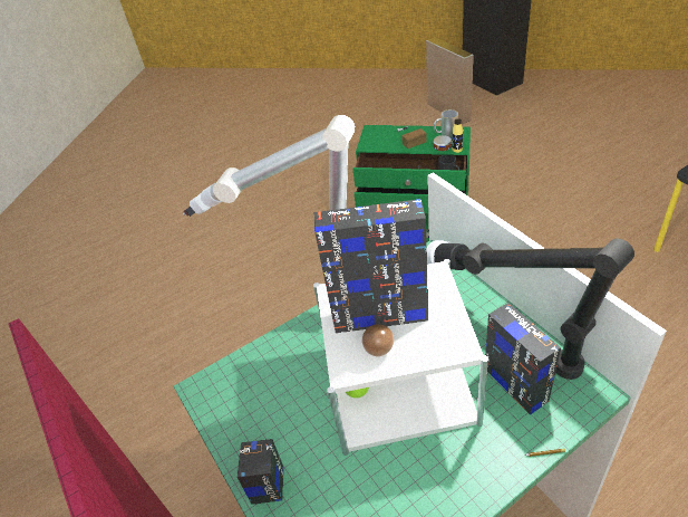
> Kindly provide the distance between the ball near column 377, row 340 and the box near column 521, row 357.
1 ft.
> Range to the ball near column 377, row 340?
4 ft.
> the depth at the box near column 521, row 357?
4 ft.
> Checking: how far is pixel column 212, row 357 from pixel column 422, row 380?
5 ft.
